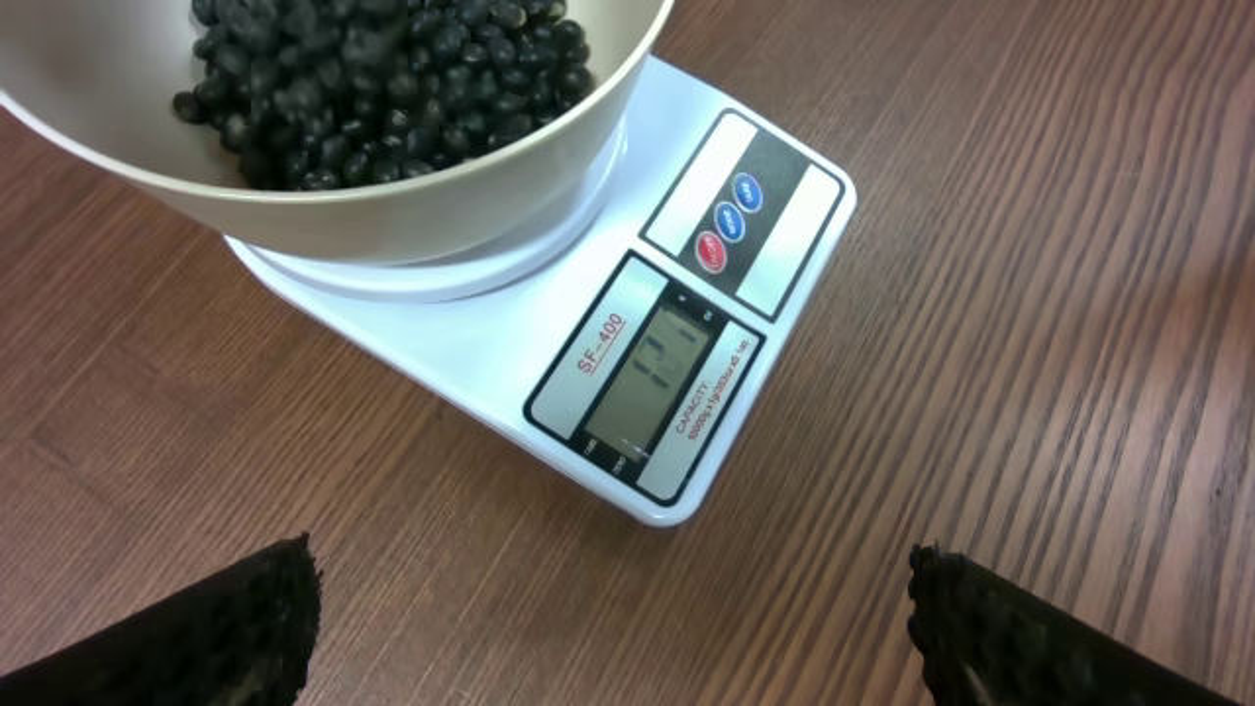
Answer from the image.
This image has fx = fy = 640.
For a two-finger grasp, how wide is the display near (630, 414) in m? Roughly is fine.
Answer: My estimate is 0.02 m.
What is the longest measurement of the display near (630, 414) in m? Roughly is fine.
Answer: It's about 0.05 m long.
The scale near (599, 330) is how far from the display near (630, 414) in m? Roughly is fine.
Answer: Roughly 0.03 m in a straight line.
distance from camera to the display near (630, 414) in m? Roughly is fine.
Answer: Maybe 0.20 m.
